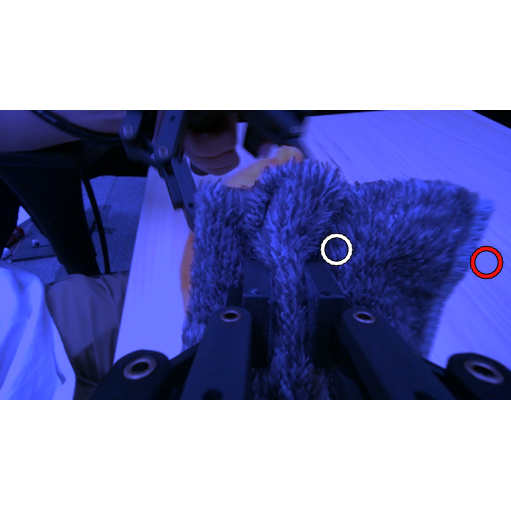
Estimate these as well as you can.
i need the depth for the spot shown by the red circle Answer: 0.247 m.
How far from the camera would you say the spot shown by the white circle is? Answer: 0.091 m.
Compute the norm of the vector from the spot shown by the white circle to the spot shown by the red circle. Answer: 0.247 m.
